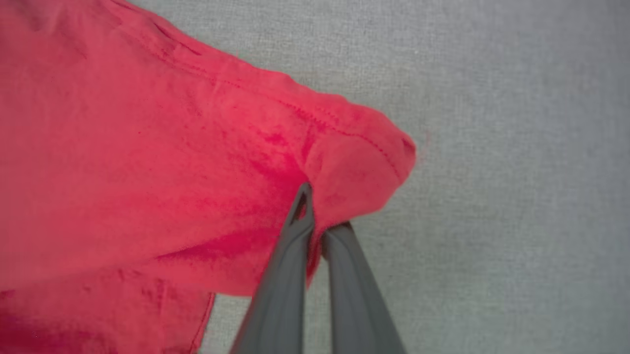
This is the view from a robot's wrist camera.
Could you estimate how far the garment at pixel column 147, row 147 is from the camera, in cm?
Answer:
15.5
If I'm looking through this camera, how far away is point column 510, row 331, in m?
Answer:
0.173
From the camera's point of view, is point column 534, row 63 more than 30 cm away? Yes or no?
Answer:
no
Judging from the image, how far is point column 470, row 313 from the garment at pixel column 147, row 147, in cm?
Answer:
25.4
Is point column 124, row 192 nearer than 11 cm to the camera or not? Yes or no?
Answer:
no
